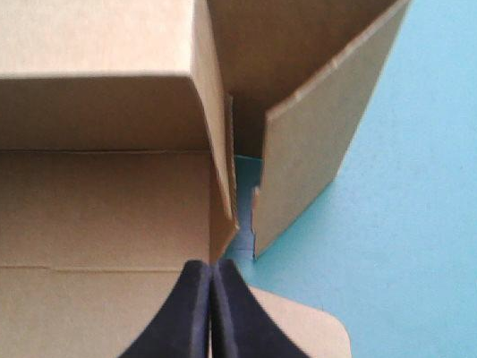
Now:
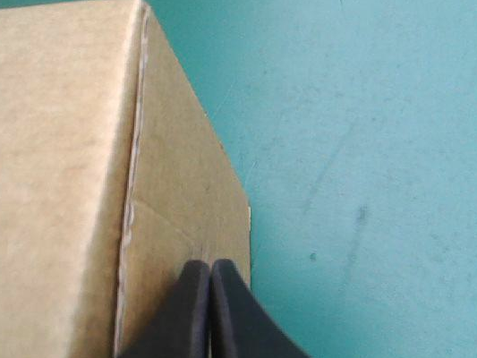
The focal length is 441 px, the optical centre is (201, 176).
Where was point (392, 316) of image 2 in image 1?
[321, 216]
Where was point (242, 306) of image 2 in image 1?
on the gripper
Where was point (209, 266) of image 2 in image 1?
on the gripper
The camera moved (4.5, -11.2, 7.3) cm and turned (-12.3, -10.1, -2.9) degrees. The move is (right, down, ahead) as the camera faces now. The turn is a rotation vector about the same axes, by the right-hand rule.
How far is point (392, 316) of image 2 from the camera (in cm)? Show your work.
Same point in image 1: (321, 216)
Lens distortion: small
Corrected for the turn = (321, 216) rotated by (12.3, 10.1, 2.9) degrees = (410, 129)
Disparity in y = 129 - 316 = -187 px
Pixels from centre = 129 - 176 = -47 px
Depth = (focal length · move down - pixels from centre · move ahead) / disparity = (441 · (-11.2) - (-47) · 7.3) / (-187) = (-4939.2 - (-343.1)) / (-187) = -4596.1 / (-187) = 24.6 cm
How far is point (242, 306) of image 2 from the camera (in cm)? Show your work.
Same point in image 1: it moves with the camera, so can't triangulate
Depth ≈ 9.2 cm
